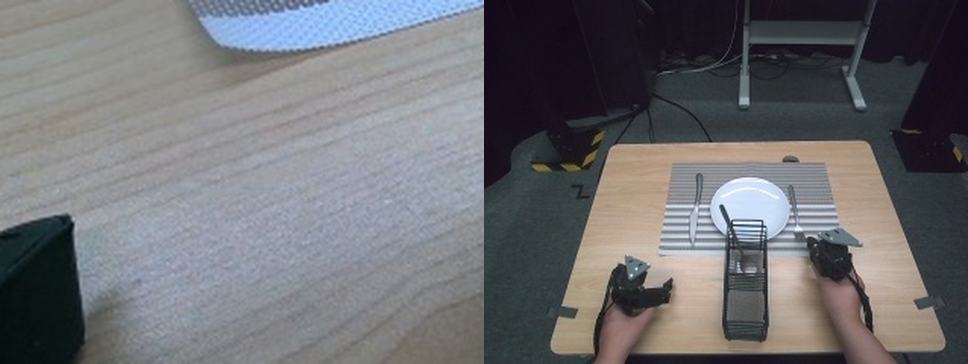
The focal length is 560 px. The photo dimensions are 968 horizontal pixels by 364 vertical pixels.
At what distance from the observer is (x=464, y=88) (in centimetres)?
12.7

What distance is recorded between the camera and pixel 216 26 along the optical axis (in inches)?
5.18

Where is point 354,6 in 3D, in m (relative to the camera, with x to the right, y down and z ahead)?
(0.028, -0.044, 0.140)

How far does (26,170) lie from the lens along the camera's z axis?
0.119 metres

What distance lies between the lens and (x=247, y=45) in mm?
129

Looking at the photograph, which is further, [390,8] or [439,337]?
[390,8]

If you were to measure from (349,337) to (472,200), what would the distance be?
0.129 feet

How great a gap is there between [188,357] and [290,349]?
0.018m

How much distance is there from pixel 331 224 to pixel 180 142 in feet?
0.122

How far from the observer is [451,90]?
0.127 m

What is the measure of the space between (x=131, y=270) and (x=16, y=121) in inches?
1.79

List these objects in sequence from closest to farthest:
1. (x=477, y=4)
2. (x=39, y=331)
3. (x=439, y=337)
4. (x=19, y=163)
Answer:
(x=39, y=331), (x=439, y=337), (x=19, y=163), (x=477, y=4)

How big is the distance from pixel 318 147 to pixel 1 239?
6.6cm

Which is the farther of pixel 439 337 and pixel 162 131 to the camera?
pixel 162 131

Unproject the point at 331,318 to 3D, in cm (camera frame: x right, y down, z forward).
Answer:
(1.7, 2.5, 10.1)

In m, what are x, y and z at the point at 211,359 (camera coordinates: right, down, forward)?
(-0.005, 0.032, 0.098)

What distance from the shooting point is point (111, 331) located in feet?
0.331

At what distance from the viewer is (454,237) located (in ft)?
0.356

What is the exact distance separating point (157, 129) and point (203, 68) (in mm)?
20

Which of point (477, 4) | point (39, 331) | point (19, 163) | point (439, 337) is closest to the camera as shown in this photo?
point (39, 331)

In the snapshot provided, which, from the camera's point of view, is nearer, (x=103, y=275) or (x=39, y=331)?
(x=39, y=331)

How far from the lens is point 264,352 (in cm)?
9.8

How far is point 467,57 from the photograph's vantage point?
132 mm
